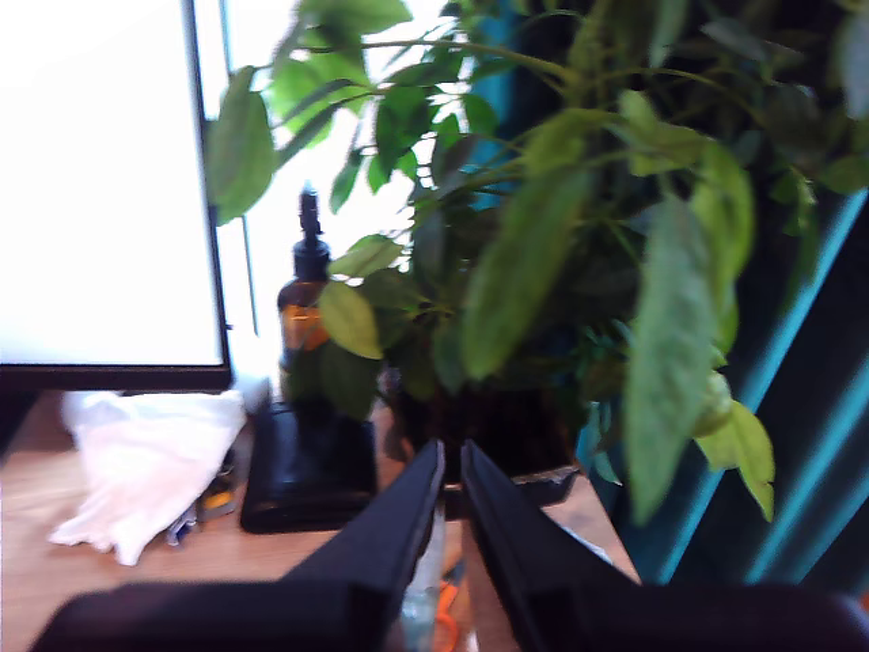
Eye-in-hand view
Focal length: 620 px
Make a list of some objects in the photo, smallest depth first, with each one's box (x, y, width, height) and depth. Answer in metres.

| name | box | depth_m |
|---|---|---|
| computer monitor | [0, 0, 231, 391] | 0.343 |
| orange scissors | [436, 561, 28, 91] | 0.409 |
| white crumpled tissue | [49, 390, 197, 175] | 0.425 |
| amber dropper bottle | [277, 182, 53, 205] | 0.473 |
| black plant pot | [377, 390, 203, 129] | 0.508 |
| teal curtain | [475, 19, 394, 575] | 0.613 |

